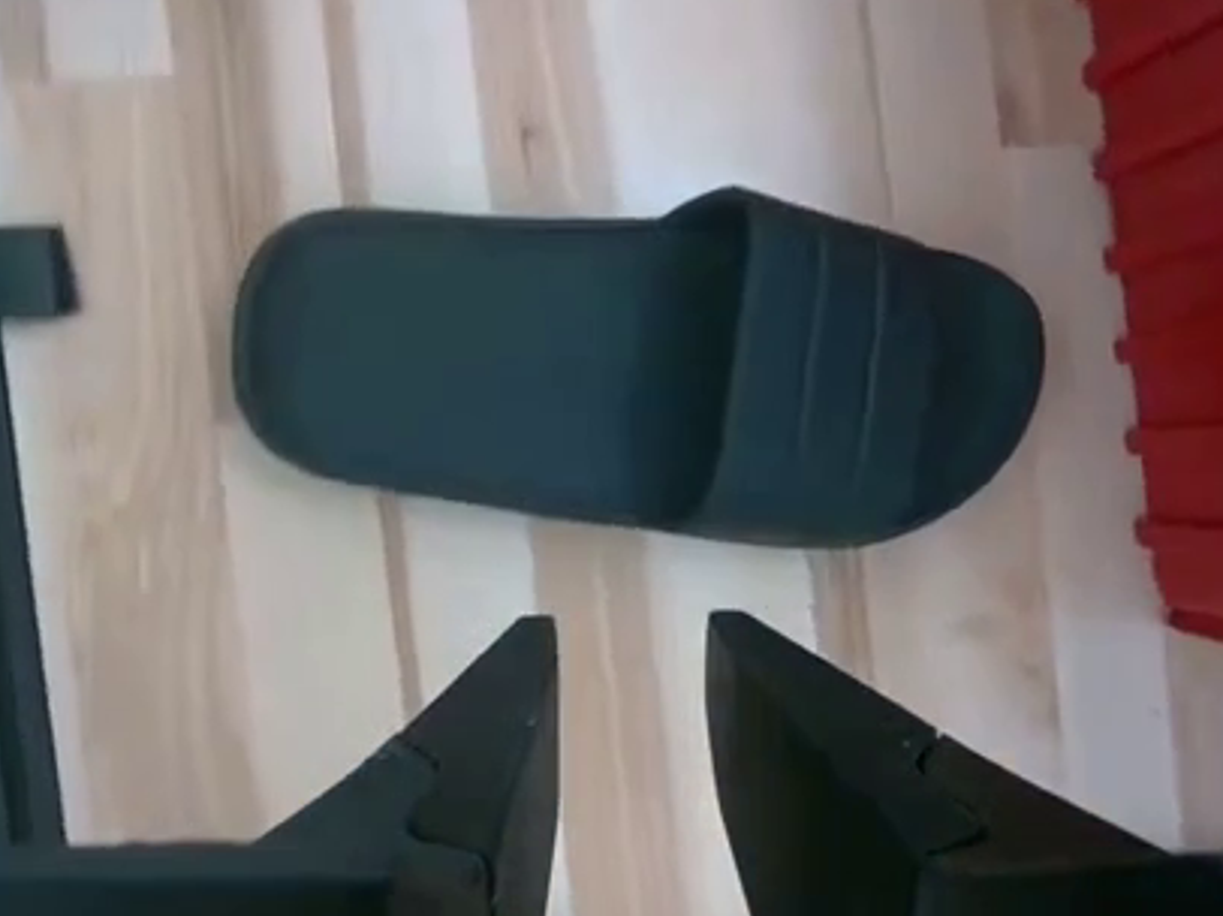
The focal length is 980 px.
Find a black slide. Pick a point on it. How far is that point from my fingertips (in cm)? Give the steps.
Where the fingertips would meet: at (636, 646), depth ≈ 10.9 cm
Black slide: at (736, 369), depth ≈ 24.4 cm
Forward = object depth - fingertip depth = 24.4 - 10.9 = 13.5 cm
Right of the fingertips ≈ 3.8 cm
Down from the fingertips ≈ -4.6 cm
Total distance = √(forward² + right² + down²) = √(13.5² + 3.8² + (-4.6)²) = 14.8 cm
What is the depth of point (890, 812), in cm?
6.5
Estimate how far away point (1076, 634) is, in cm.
33.8
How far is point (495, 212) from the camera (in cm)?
29.8
